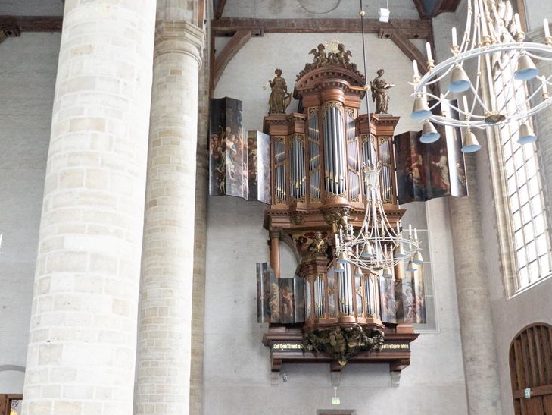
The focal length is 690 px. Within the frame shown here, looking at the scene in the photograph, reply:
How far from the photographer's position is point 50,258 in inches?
202

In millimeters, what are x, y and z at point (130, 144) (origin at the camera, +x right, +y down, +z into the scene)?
(-1190, -514, 5613)

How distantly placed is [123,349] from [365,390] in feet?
39.2

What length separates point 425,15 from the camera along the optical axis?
756 inches

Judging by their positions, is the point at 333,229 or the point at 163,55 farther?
the point at 333,229

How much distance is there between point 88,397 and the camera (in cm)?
484

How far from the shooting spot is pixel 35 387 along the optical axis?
191 inches

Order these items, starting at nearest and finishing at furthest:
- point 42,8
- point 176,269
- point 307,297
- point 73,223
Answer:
point 73,223, point 176,269, point 307,297, point 42,8

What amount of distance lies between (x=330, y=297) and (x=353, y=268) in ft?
2.63

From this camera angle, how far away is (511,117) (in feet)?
26.3

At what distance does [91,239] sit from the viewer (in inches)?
205

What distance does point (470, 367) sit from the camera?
16.0m

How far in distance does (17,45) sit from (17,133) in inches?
103

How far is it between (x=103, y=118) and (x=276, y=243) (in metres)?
11.1

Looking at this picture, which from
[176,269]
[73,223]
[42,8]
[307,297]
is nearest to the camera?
[73,223]

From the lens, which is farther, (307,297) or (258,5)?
(258,5)

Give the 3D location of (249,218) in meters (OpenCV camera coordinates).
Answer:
(-0.67, 0.29, 17.37)

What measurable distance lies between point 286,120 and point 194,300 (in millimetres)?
4847

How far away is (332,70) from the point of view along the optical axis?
54.3ft

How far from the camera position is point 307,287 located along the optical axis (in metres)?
15.1

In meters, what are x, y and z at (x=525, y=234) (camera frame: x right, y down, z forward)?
(5.50, 0.60, 15.22)

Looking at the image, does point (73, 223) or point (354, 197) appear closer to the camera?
point (73, 223)

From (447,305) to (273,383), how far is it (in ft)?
15.2
